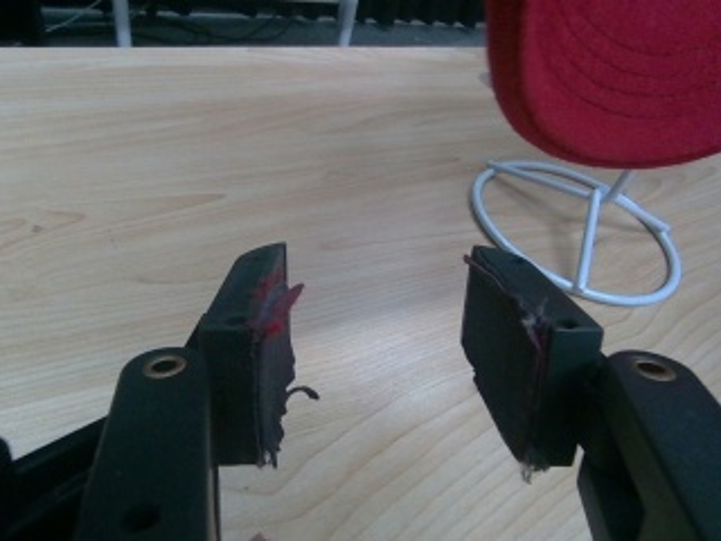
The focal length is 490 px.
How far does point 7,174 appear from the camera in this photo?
0.796 ft

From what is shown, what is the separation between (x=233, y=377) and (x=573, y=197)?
0.338 meters

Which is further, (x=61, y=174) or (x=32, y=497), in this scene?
(x=61, y=174)

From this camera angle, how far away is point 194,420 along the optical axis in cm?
5.9

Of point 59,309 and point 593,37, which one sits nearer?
point 593,37

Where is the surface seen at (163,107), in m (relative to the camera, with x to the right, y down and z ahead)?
(-0.133, -0.110, 0.322)

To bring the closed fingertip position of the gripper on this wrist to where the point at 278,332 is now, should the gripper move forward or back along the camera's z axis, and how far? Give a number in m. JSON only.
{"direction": "back", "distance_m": 0.030}

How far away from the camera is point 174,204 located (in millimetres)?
257

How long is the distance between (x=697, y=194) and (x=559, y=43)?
34.7cm

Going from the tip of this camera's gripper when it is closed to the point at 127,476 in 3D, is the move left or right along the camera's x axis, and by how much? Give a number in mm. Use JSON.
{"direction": "left", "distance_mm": 29}

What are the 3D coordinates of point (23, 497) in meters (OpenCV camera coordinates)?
(-0.041, 0.028, 0.057)

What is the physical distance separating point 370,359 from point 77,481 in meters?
0.159

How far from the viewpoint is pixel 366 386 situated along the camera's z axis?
0.204 metres

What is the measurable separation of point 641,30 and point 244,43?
198.2 centimetres

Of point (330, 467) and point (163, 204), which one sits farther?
point (163, 204)

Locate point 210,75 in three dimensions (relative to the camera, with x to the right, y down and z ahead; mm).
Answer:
(-115, -149, 368)

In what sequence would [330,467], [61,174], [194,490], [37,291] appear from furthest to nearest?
[61,174] → [37,291] → [330,467] → [194,490]

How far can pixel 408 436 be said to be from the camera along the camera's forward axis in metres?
0.193

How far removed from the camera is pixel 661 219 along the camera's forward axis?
0.362 m

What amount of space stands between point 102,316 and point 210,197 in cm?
9.5

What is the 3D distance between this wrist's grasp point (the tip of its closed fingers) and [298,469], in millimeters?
96

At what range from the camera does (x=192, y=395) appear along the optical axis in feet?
0.208

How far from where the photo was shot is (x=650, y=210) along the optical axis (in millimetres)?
368

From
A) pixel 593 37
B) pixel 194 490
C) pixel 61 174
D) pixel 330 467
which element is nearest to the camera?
pixel 194 490

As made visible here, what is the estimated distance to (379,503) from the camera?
0.562ft

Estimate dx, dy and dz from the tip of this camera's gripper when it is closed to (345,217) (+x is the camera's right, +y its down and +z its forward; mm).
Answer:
(-12, -32, 170)

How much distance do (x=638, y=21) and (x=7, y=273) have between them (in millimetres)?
245
